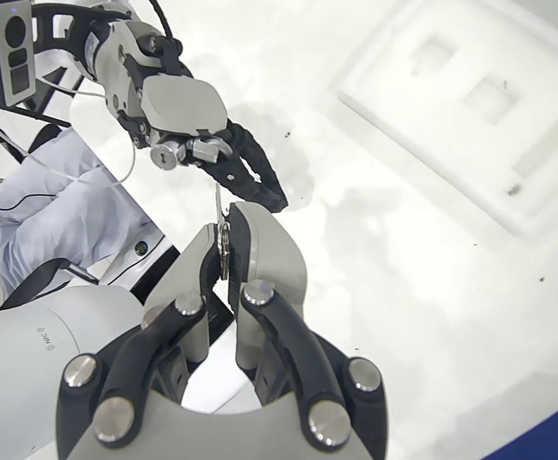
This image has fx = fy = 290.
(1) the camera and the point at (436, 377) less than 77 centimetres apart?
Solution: Yes.
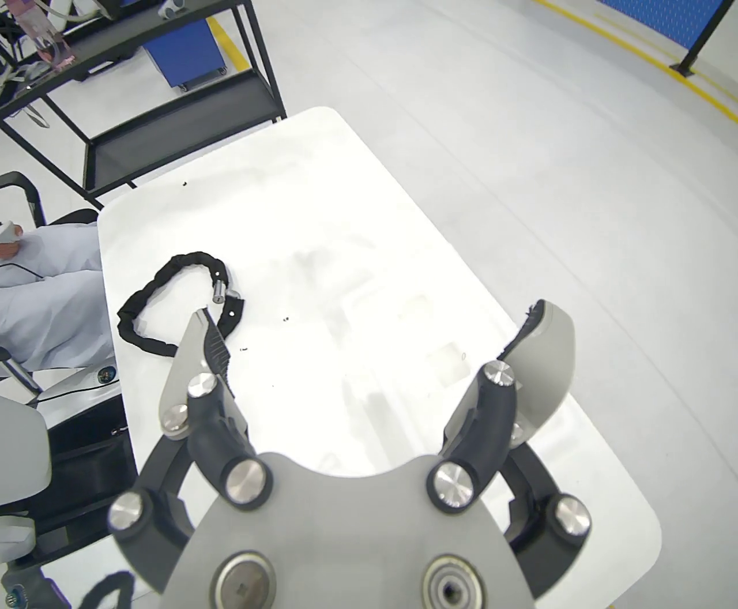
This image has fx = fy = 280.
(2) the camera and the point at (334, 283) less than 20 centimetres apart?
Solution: No.
